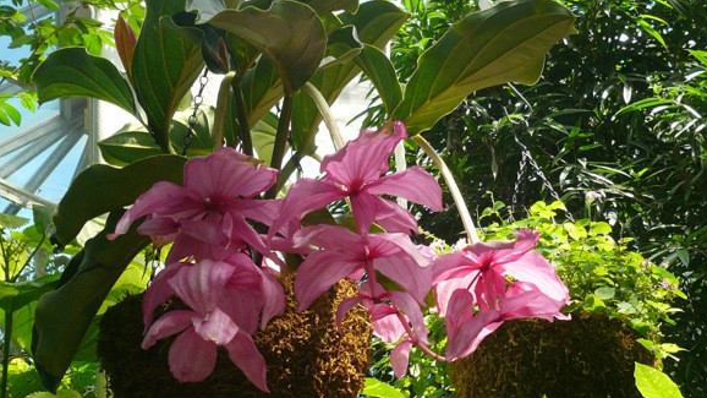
width of the metal chain at <195, 112> in scene = 0.01 meters
dist the pink flower at <366, 185> to the flower cluster at <327, 259> = 0.10 meters
range the hanging moss ball at <230, 396> to the metal chain at <195, 112> = 0.40 meters
length (the pink flower at <366, 185>) = 0.17 meters
depth to the flower cluster at <327, 259> = 1.55 meters
greater camera distance (the large glossy leaf at <170, 47>, the pink flower at <366, 185>) = the large glossy leaf
